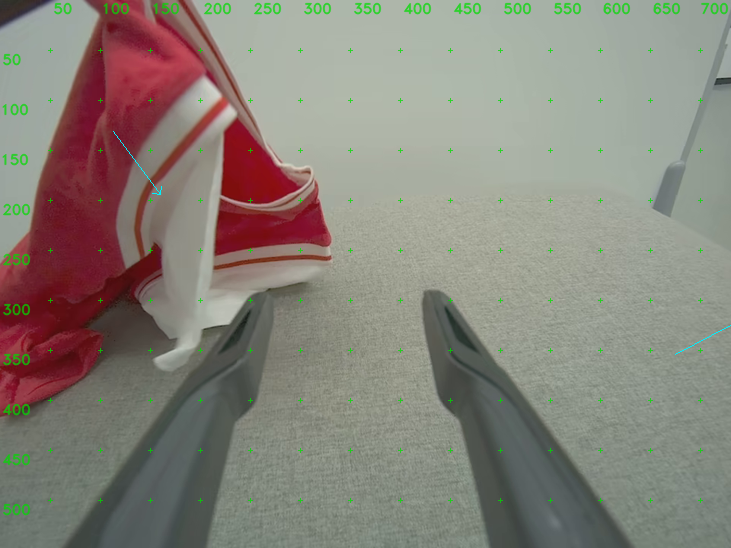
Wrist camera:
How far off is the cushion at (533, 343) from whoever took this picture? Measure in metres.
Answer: 0.252m
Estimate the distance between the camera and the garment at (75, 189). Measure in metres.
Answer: 0.169m
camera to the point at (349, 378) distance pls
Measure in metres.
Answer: 0.232m
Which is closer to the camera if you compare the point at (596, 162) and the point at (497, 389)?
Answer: the point at (497, 389)
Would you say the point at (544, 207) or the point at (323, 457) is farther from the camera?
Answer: the point at (544, 207)
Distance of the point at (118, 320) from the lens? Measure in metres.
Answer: 0.284m
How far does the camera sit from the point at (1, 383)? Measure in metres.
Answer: 0.218m
